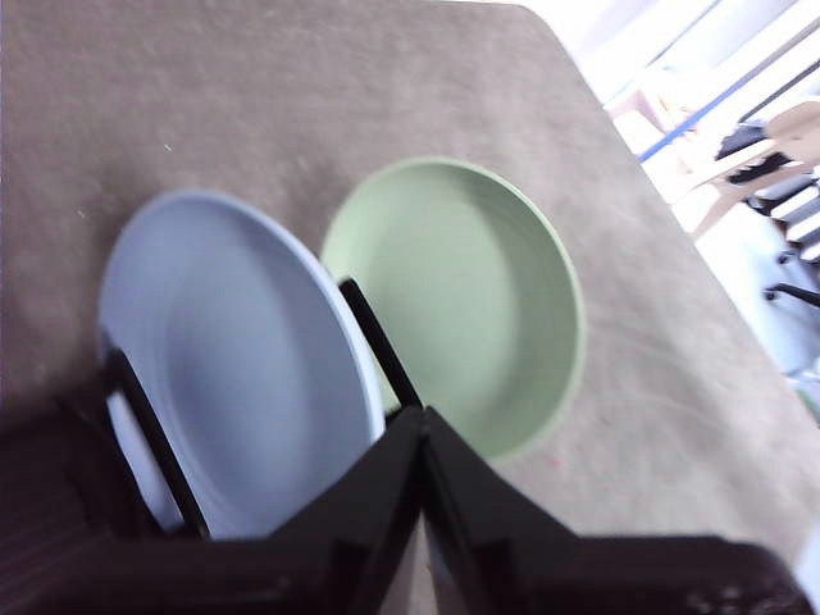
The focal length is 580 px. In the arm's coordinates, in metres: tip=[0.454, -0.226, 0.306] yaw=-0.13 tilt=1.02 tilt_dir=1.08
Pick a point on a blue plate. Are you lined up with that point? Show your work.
Blue plate: at (232, 359)
Going straight down, the gripper lands at: (174, 598)
Offset right in the picture ≈ -0.012 m (measured parallel to the ground, though from here the point appears right of the landing spot)
Offset up in the picture ≈ 0.099 m
Picture right, in the arm's axes = (cos(yaw), sin(yaw)) = (cos(-0.13), sin(-0.13)) = (0.992, -0.130)
Picture up, in the arm's axes = (-sin(yaw), cos(yaw)) = (0.130, 0.992)
Move = offset right × picture right + offset up × picture up = -0.012 × (0.992, -0.130) + 0.099 × (0.130, 0.992) = (0.001, 0.100) m
Target = tip + move = (0.454, -0.226) + (0.001, 0.100) = (0.455, -0.126) m
Length of the move = √(0.001² + 0.100²) = 0.100 m
Lined up (within 0.02 m)? 0.100 ≥ 0.02, so no
